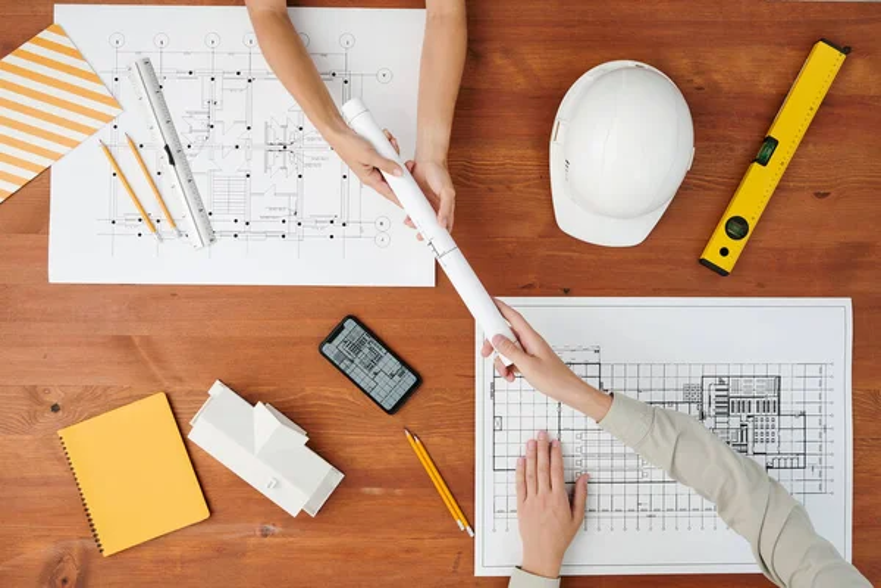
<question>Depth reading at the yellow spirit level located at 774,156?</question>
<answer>1.62 meters</answer>
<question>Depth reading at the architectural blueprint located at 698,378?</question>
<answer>1.64 meters</answer>
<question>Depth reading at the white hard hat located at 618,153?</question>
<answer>1.46 meters</answer>
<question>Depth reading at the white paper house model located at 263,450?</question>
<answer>1.57 meters</answer>
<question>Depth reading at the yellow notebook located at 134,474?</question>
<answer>1.59 meters</answer>
